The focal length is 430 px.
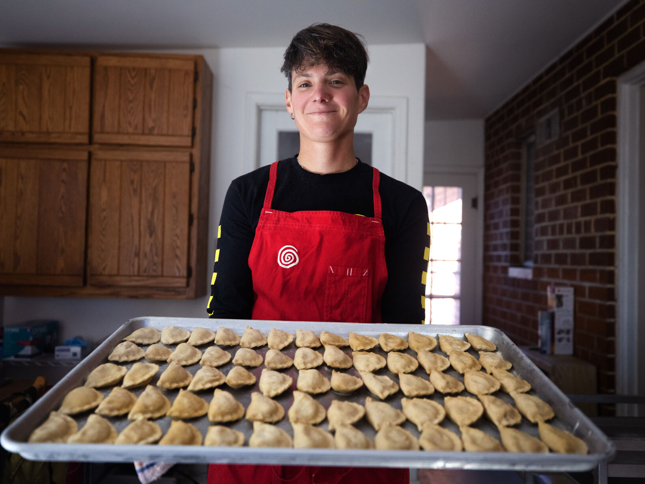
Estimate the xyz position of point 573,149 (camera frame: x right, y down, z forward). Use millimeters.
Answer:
(1633, -599, 2783)

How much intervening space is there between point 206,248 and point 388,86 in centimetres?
162

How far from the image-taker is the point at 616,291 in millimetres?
2367

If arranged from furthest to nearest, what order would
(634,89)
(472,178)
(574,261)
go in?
(472,178) > (574,261) > (634,89)

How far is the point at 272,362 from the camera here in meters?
0.89

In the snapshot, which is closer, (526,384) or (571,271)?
(526,384)

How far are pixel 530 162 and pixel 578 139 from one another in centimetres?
106

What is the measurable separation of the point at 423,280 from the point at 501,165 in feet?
10.7

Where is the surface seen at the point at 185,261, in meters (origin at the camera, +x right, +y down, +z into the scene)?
(-0.83, 0.12, 2.61)

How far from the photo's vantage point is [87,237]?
261 centimetres

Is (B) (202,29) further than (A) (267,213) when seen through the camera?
Yes

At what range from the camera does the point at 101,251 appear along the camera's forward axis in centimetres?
260

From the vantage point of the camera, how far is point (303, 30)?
1.15m

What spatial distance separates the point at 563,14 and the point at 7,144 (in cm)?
335

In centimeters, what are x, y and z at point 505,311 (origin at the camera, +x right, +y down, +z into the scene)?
(168, 64, 395)

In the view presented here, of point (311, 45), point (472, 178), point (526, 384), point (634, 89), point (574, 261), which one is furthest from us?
point (472, 178)

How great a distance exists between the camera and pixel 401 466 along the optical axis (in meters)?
0.55

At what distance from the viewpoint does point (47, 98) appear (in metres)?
2.61

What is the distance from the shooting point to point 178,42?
278cm

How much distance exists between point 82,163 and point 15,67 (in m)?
0.70

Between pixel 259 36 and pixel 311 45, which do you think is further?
pixel 259 36

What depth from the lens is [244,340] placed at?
0.98 metres

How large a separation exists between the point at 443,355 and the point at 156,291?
2063mm
